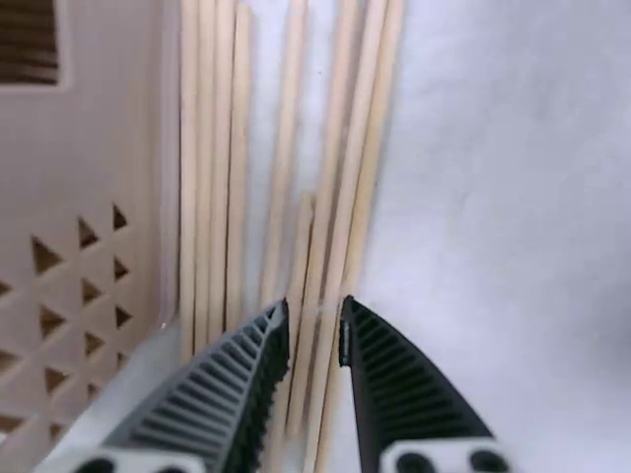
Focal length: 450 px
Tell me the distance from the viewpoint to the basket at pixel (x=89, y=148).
It's 11.1 centimetres away.
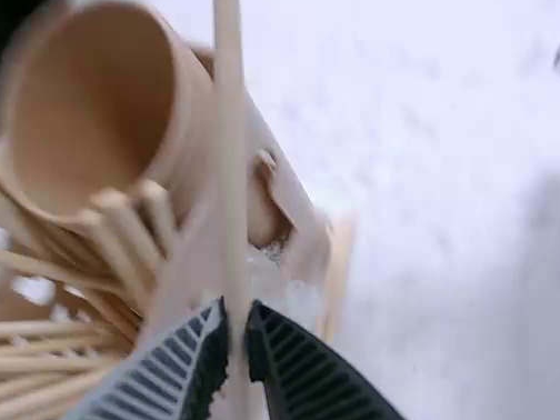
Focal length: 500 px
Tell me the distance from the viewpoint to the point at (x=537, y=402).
It's 26.1 centimetres away.
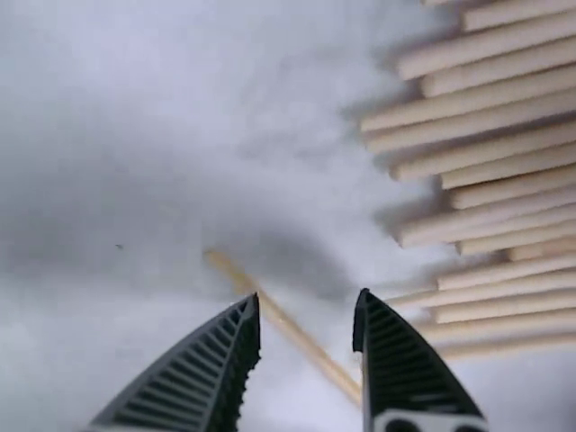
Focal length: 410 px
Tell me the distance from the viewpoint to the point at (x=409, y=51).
It's 9.4 centimetres away.
